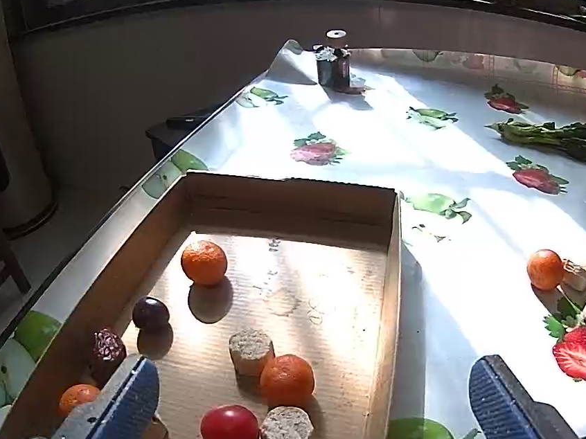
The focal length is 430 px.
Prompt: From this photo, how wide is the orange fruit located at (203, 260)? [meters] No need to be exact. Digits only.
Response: 0.04

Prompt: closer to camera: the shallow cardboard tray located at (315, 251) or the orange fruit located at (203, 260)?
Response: orange fruit

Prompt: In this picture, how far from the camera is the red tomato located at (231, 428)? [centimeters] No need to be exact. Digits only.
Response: 20

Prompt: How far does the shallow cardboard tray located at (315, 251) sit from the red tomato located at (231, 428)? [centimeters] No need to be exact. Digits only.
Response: 18

